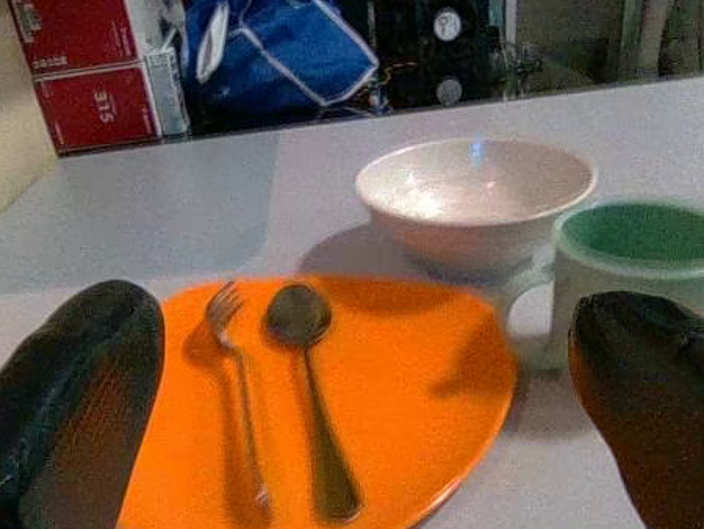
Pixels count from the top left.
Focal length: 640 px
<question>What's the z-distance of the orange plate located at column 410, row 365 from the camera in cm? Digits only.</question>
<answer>32.2</answer>
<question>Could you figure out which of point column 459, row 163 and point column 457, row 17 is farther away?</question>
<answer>point column 457, row 17</answer>
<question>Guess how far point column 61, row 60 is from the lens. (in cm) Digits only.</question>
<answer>80.5</answer>
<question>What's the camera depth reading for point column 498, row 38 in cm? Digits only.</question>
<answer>110.1</answer>
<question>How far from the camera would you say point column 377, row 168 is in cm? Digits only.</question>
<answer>45.5</answer>
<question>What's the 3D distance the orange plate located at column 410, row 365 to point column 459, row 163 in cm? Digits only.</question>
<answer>19.3</answer>
